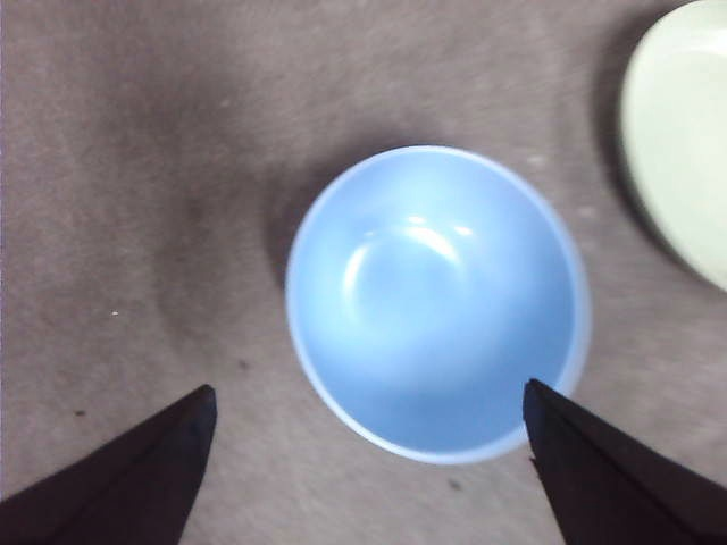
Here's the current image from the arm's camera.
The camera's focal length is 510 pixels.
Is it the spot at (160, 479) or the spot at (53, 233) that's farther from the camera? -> the spot at (53, 233)
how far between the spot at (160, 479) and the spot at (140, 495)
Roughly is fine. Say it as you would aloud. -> seven millimetres
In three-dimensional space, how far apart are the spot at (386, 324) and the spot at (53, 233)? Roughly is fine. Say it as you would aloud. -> one hundred sixty-five millimetres
